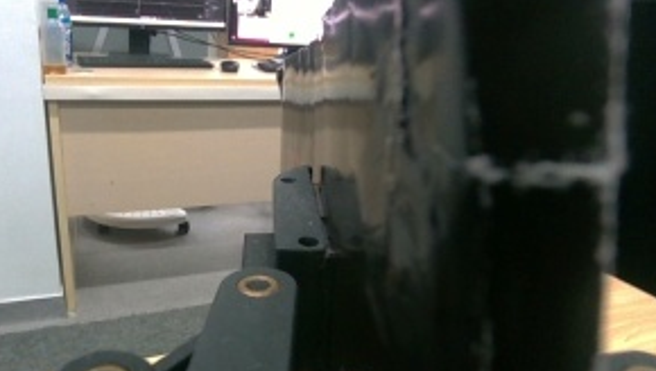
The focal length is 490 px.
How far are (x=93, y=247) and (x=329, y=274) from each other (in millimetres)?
1996

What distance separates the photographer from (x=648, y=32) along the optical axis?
55.46 inches

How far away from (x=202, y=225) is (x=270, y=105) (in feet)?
2.724

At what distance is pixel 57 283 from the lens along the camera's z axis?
1.415m

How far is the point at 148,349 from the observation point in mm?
1346

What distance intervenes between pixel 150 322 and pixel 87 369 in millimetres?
1545

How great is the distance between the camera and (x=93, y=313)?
1.467 meters

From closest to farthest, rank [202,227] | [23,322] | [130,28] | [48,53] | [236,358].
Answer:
[236,358]
[48,53]
[23,322]
[130,28]
[202,227]

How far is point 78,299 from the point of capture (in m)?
1.521

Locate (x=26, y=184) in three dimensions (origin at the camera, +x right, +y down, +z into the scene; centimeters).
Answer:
(-84.4, -0.3, 128.5)

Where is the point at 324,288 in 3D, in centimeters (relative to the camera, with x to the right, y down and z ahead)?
(-0.1, 1.9, 9.0)

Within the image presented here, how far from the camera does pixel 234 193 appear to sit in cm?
159.5

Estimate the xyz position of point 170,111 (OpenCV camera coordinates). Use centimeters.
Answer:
(-46.5, -21.7, 140.7)

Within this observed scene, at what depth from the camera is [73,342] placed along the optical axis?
133.7cm

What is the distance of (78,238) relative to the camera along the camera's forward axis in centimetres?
189.1

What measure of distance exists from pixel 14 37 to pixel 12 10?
0.066 m

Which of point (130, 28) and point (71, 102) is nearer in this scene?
point (71, 102)

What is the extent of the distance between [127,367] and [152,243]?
200.0 centimetres

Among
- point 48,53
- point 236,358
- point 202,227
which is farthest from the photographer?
point 202,227

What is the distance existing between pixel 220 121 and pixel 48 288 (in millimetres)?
733

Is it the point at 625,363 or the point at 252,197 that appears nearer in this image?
the point at 625,363

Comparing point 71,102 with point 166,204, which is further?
point 166,204

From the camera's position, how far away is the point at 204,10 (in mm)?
1741
